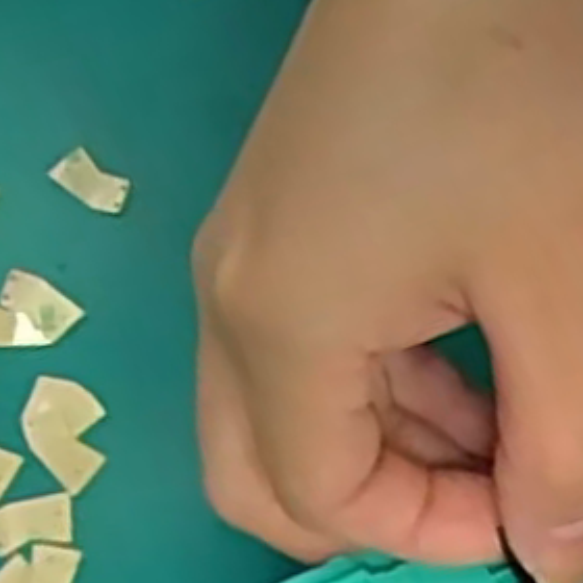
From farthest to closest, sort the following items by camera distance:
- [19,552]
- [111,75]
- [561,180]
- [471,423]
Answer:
[111,75] → [19,552] → [471,423] → [561,180]

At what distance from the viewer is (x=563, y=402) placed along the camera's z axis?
23.1 cm

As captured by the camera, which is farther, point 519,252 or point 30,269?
point 30,269

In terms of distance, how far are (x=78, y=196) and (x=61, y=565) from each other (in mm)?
91

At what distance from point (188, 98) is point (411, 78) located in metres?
0.147

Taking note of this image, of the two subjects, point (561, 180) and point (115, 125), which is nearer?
point (561, 180)

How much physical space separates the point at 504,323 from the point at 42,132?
0.165 m

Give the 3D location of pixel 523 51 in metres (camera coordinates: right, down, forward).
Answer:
(0.037, -0.038, 0.219)

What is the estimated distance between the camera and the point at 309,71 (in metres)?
0.237

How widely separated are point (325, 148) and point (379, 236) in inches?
0.67

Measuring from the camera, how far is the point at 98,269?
346 mm

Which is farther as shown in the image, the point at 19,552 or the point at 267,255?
the point at 19,552

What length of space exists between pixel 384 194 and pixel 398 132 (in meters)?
0.010

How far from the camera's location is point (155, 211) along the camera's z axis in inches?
13.85

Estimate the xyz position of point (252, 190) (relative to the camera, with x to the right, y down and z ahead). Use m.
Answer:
(-0.006, -0.017, 0.233)

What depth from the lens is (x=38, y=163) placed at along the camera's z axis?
35.1cm

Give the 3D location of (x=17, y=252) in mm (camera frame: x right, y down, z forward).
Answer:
(-69, -10, 345)

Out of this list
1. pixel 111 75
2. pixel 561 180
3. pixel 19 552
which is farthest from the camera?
pixel 111 75

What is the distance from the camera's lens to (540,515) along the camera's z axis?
0.801ft

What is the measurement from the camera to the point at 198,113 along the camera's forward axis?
1.173 ft

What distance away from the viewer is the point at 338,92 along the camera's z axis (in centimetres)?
22.6

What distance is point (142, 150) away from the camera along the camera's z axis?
35.4cm

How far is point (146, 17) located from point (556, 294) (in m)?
0.180
